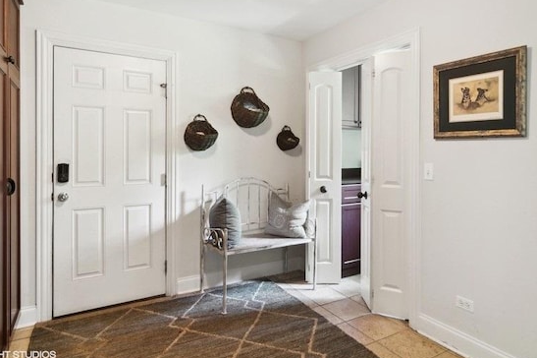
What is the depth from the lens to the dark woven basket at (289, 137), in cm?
357.4
